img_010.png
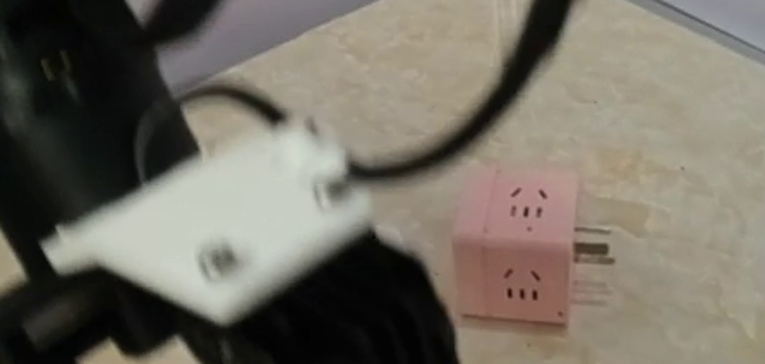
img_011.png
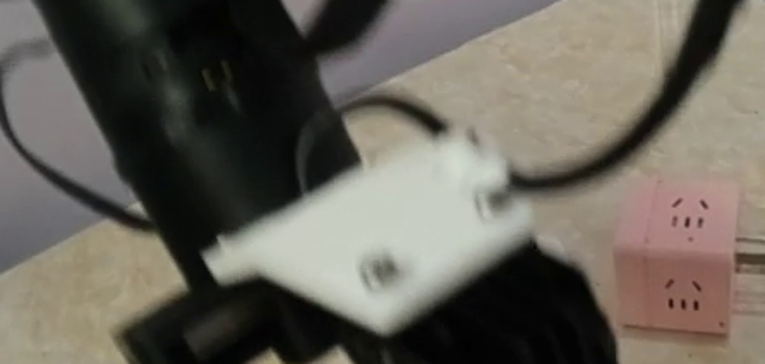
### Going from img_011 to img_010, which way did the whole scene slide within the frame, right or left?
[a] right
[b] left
b

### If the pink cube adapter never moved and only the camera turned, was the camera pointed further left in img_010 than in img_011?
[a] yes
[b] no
b

